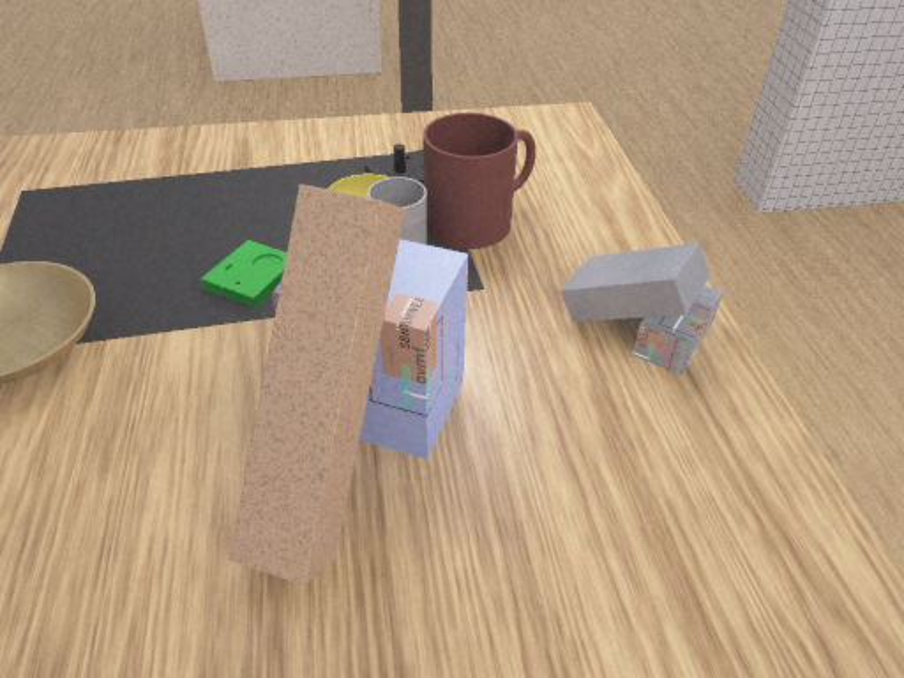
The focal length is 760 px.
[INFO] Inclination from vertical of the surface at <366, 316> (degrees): 1
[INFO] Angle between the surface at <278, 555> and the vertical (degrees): 37
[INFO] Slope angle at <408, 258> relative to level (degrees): 0
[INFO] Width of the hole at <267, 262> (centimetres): 2.7
